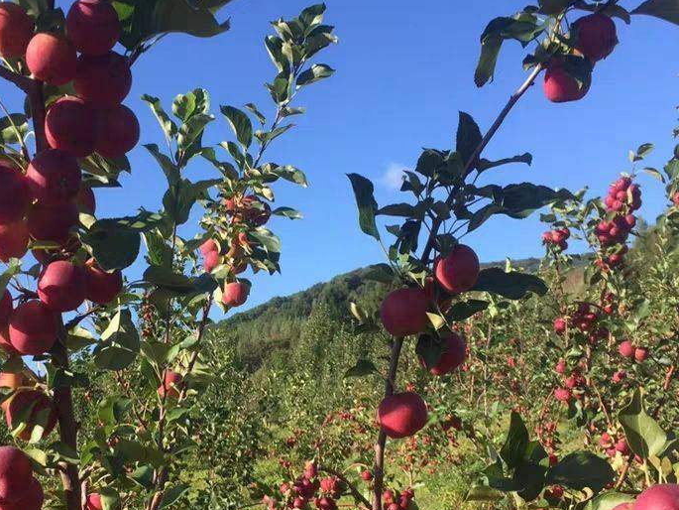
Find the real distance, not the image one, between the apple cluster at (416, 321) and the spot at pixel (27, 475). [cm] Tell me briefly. About 51.3 cm.
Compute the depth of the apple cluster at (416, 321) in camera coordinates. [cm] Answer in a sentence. The camera is 103.1 cm from the apple cluster at (416, 321).
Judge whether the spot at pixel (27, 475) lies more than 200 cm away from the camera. no
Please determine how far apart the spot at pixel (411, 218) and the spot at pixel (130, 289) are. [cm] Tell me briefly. Somewhere around 38.4 cm.
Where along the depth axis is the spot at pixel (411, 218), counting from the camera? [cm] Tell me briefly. 109.4 cm or so.
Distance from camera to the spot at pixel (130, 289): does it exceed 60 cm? yes
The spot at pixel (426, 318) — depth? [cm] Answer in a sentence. It's about 104.2 cm away.
